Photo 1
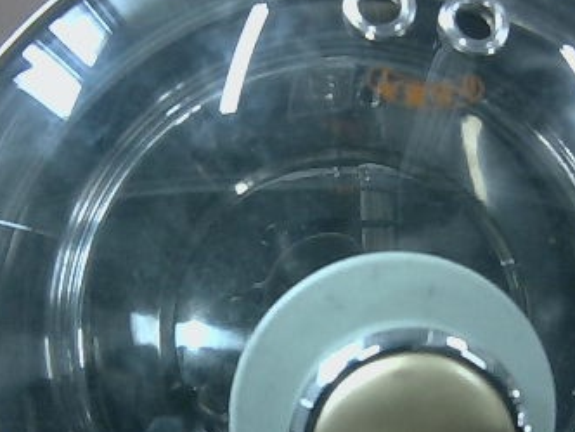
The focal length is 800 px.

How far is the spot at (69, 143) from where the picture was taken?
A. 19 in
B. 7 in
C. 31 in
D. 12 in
B
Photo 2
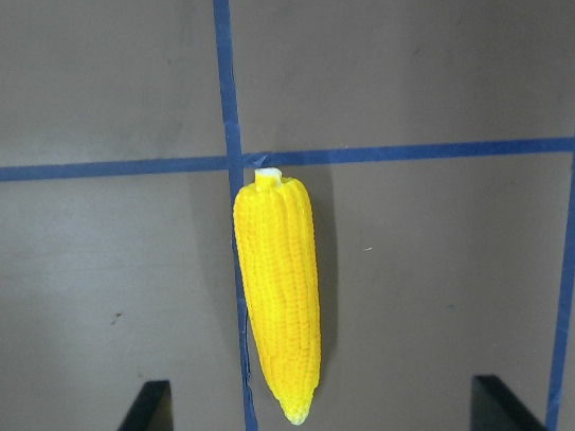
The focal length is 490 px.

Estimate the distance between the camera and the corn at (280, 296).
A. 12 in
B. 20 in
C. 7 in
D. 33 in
A
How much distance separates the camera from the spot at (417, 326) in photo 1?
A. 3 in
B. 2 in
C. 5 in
C
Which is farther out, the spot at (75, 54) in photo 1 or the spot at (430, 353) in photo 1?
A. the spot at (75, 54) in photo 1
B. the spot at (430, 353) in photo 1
A
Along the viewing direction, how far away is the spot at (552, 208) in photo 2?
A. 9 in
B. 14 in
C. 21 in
B
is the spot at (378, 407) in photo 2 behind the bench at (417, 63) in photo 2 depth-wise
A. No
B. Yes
B
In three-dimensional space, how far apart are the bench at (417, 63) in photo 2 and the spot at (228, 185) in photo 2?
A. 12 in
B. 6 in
B
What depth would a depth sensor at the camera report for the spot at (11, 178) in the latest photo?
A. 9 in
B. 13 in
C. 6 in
B
